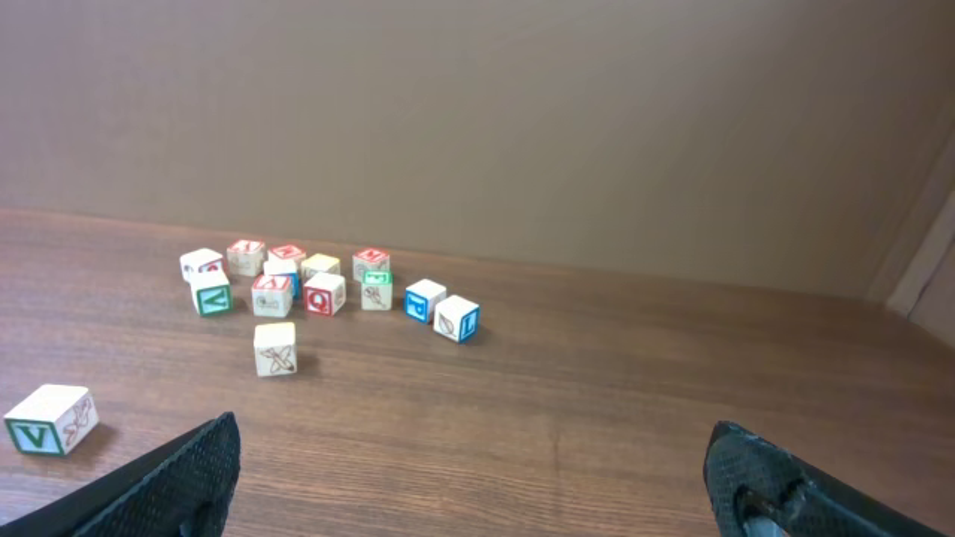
Is 0.5 m more than the distance from the fingertips to the white cube at (54, 418)?
yep
